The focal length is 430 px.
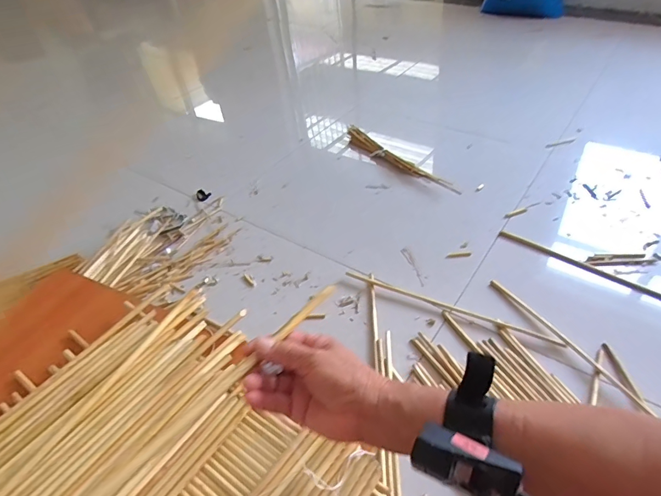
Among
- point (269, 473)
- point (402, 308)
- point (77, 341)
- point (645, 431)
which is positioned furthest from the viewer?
point (402, 308)

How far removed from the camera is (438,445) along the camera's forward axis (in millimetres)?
282

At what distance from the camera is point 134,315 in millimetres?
721

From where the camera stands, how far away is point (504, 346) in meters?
0.898

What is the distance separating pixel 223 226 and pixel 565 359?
0.924m

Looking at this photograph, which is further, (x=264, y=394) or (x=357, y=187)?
(x=357, y=187)

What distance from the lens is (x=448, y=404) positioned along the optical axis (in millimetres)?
330

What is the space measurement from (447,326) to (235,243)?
2.002ft

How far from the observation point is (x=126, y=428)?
1.939 feet

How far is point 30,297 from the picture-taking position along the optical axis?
821mm

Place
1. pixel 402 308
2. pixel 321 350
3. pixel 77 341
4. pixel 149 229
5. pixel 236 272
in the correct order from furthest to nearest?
pixel 149 229
pixel 236 272
pixel 402 308
pixel 77 341
pixel 321 350

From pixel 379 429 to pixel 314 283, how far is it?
74.7 centimetres

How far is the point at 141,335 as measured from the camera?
0.684 meters

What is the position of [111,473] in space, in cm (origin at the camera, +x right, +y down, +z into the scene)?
(-27.0, 27.9, 55.4)

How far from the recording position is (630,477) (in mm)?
261

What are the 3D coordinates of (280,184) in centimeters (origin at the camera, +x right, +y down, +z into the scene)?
(-15.7, -20.3, 138.9)

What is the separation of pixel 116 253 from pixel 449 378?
2.886ft

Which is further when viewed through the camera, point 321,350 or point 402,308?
point 402,308

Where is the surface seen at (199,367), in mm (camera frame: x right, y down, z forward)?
(-189, 174, 643)

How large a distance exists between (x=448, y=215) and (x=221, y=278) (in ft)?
2.119

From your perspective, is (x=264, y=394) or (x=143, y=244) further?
(x=143, y=244)

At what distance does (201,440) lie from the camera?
57.0 centimetres

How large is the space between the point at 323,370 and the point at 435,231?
36.06 inches
